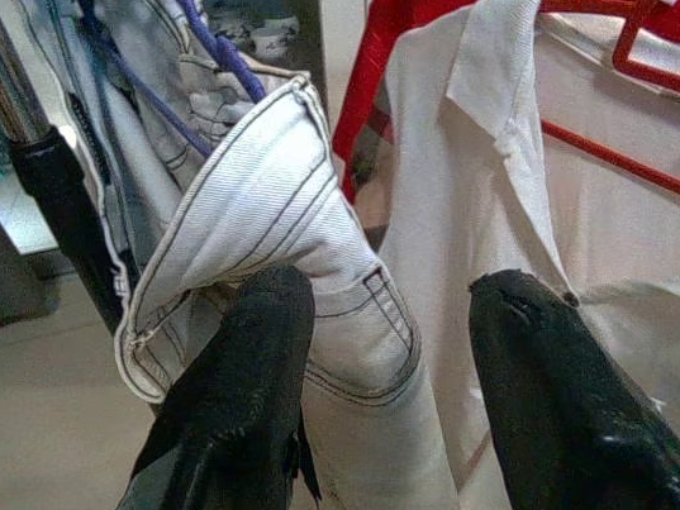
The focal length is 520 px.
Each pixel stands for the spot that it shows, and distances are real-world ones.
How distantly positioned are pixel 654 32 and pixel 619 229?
0.408ft

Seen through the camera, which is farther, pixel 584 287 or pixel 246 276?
pixel 584 287

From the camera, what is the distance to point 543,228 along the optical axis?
1.018 feet

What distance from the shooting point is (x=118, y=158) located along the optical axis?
315mm

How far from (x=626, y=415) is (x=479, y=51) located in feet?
0.890

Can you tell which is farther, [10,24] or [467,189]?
[467,189]

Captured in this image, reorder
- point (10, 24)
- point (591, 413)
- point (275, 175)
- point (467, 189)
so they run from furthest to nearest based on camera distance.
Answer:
point (467, 189) → point (10, 24) → point (275, 175) → point (591, 413)

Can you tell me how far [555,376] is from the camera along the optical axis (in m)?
0.066

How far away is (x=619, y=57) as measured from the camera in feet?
0.820

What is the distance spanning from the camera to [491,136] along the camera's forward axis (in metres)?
0.306

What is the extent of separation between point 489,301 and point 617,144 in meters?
0.236

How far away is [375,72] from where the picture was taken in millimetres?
427

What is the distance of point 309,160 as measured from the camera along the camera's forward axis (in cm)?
13.2

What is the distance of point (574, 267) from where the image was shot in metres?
0.318

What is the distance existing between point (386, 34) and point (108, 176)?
0.789 ft

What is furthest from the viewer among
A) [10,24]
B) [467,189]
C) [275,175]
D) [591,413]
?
[467,189]

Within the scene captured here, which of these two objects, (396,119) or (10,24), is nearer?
(10,24)

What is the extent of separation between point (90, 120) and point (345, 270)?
0.225 meters

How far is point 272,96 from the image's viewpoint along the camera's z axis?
0.414 feet

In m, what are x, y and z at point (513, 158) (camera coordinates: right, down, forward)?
(0.103, -0.057, 0.300)

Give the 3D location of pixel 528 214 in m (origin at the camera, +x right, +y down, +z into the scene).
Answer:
(0.115, -0.025, 0.308)

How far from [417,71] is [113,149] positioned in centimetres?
20.1

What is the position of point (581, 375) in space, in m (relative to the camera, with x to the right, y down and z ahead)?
(0.031, 0.015, 0.065)
